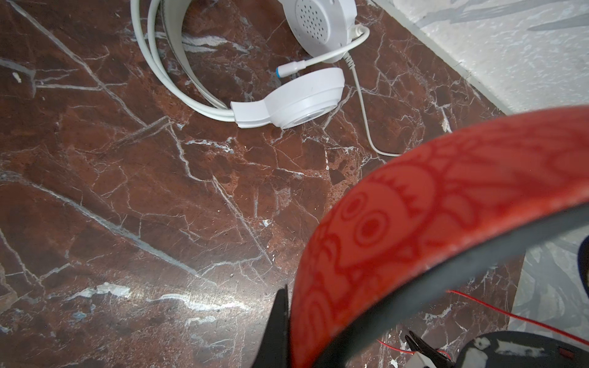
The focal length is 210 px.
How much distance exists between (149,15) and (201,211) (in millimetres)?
209

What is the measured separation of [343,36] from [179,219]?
0.273 meters

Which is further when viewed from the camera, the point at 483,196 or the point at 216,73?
the point at 216,73

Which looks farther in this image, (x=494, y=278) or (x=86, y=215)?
(x=494, y=278)

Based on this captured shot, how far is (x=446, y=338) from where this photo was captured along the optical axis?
18.21 inches

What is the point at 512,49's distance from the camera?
379 mm

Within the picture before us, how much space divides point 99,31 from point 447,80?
1.759ft

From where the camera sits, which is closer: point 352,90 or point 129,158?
point 129,158

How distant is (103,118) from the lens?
21.8 centimetres

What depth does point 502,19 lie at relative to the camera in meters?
0.338

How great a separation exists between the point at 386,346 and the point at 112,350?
432mm

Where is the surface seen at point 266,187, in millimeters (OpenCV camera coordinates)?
(-38, 6, 287)

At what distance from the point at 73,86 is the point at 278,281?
0.317m

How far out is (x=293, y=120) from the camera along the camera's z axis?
0.220m

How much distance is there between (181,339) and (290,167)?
0.824 feet

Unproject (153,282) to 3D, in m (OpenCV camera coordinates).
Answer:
(-0.166, 0.111, 0.245)

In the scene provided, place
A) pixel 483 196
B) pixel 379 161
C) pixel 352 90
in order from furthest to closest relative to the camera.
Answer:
pixel 379 161 > pixel 352 90 > pixel 483 196

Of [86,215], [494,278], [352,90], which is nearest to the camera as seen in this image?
[86,215]

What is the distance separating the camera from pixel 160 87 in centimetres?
23.5

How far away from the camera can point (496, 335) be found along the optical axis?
108 millimetres

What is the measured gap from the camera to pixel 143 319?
244 mm

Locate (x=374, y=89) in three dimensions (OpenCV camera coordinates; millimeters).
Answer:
(133, -145, 341)

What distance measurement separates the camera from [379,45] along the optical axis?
0.338 metres
